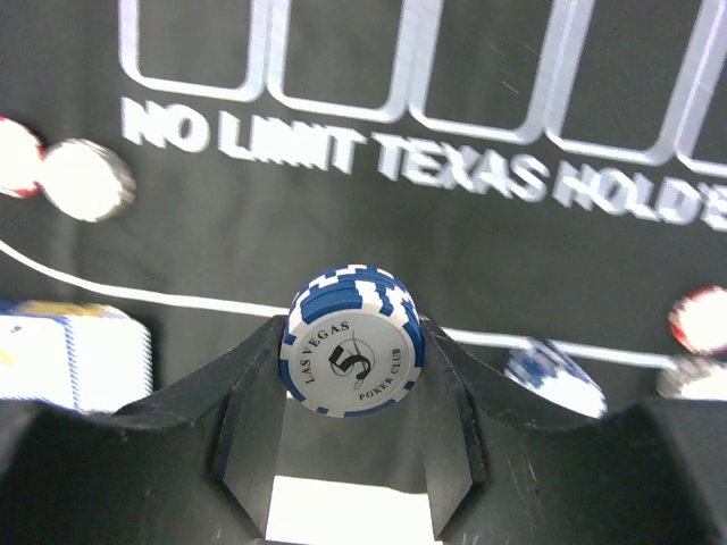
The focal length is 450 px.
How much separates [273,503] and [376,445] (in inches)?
3.66

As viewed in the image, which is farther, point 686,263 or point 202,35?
point 686,263

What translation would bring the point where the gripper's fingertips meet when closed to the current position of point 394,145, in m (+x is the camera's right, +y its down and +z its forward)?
(0.022, -0.090, 0.106)

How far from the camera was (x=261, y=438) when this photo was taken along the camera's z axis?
10.4 centimetres

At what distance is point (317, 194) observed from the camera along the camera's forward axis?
264 millimetres

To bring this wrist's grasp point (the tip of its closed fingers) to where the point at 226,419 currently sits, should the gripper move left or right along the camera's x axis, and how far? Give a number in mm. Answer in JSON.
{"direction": "left", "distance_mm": 20}

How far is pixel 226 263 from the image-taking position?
10.86 inches

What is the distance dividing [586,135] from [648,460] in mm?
261

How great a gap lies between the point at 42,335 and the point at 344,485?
224 mm

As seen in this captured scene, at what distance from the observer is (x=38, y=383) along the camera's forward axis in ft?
0.906

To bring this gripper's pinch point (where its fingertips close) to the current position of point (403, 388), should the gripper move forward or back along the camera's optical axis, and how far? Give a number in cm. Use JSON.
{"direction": "back", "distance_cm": 2.1}

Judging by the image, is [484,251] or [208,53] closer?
[208,53]

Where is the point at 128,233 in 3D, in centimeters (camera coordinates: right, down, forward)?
(-14.1, -2.3, 26.9)

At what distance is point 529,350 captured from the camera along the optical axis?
28.7cm

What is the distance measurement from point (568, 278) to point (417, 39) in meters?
0.169

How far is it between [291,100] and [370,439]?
0.753 feet

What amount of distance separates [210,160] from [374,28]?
0.381ft

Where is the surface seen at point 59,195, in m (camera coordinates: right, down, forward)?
(-0.167, -0.042, 0.245)

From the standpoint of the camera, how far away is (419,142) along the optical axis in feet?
0.837

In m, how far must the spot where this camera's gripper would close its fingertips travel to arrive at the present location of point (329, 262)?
0.130

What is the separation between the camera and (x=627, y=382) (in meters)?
0.303

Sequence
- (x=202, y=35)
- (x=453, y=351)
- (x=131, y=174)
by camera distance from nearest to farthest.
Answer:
(x=453, y=351) < (x=202, y=35) < (x=131, y=174)

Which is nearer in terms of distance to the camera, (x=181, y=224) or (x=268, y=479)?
(x=268, y=479)

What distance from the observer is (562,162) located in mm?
259

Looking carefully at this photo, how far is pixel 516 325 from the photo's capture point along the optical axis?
0.951 feet

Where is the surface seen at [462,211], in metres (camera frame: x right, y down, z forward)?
(0.061, -0.035, 0.267)

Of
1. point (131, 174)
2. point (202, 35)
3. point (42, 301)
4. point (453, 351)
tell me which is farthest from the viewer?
point (42, 301)
